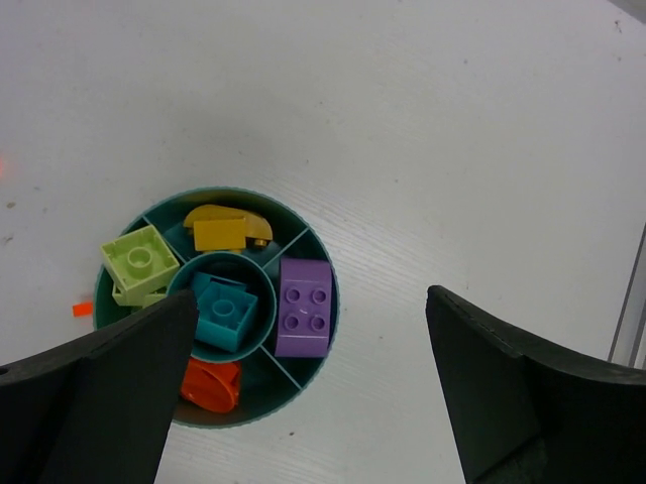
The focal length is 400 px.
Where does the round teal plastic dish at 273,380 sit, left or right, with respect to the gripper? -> Left.
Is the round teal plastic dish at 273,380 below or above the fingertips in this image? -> Below.
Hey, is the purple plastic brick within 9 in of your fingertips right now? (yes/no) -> Yes.
